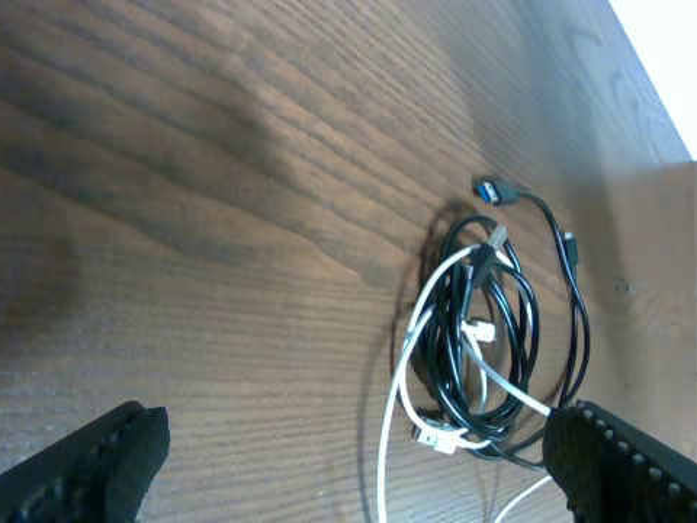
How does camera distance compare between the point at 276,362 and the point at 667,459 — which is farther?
the point at 276,362

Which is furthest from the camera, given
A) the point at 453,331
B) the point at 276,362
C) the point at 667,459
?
the point at 453,331

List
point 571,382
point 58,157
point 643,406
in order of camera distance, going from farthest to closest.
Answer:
point 643,406
point 571,382
point 58,157

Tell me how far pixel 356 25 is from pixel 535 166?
0.195 meters

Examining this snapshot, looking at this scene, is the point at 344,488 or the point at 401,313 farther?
the point at 401,313

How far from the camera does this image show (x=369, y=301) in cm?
20.6

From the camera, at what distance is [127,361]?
5.19 inches

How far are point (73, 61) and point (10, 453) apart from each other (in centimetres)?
9.9

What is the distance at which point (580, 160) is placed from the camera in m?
0.417

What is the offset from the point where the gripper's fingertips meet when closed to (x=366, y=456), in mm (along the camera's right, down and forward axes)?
(6, 50, 106)

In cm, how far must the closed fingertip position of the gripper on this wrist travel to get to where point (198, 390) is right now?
7.1

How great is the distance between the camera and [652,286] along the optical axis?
2.025 ft

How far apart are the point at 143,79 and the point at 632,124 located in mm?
606

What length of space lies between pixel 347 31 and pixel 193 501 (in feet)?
0.613

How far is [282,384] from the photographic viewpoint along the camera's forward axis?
6.71 inches

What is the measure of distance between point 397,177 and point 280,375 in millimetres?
107

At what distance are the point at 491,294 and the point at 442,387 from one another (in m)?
0.079

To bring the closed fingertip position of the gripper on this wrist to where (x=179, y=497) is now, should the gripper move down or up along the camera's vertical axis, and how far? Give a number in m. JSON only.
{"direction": "down", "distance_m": 0.037}

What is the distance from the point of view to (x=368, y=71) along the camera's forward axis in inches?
8.25

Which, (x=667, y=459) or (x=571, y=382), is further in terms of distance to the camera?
(x=571, y=382)

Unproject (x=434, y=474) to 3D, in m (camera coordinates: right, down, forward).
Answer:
(0.044, 0.109, 0.239)

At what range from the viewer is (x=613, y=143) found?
0.504m

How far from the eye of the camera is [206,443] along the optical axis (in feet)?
0.487

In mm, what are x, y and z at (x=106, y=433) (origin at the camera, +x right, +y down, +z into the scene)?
(-39, 28, 77)

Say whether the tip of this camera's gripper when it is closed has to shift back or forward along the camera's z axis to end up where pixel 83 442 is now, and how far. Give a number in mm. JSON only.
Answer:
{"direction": "back", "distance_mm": 23}

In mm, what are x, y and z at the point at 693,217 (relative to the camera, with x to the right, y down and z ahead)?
(675, -87, 897)

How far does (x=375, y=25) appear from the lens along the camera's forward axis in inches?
8.43
